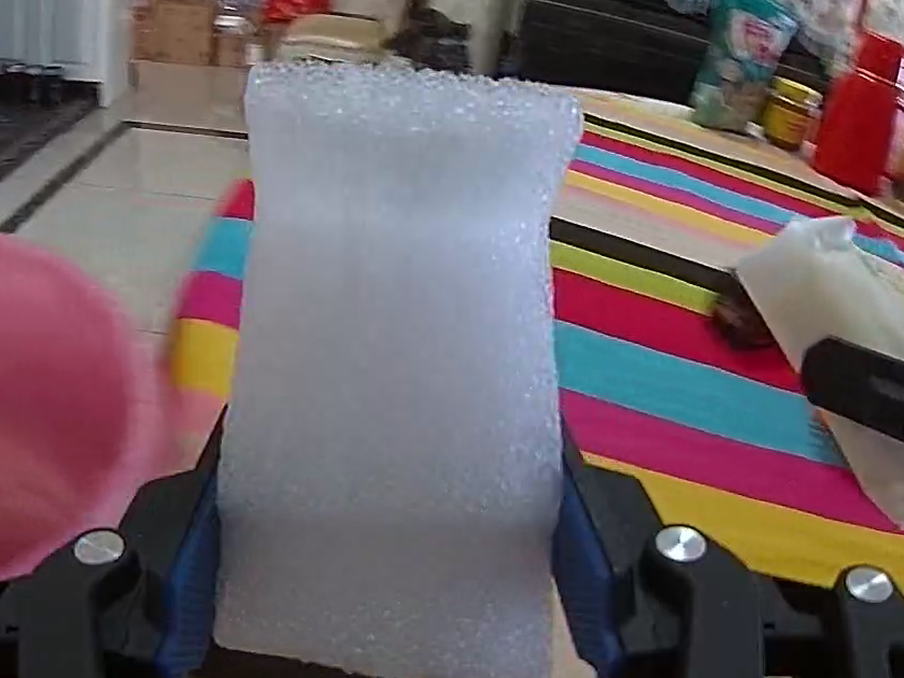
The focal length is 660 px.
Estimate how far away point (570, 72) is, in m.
2.278
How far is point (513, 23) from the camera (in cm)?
226.1
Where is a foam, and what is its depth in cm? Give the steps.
Position in the image: (391, 450)
Edge pixels: (236, 371), (558, 390)
Size in the image = sqrt((558 - 236)^2 + (390 - 371)^2) = 323 px
True size: about 5.1 cm
Depth = focal length * true size / size in the image = 660 * 5.1 / 323 = 10.4 cm
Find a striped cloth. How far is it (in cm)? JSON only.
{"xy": [737, 464], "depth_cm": 27.2}
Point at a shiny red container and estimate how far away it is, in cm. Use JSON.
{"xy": [863, 104], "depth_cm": 73.0}
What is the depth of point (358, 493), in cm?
9.5
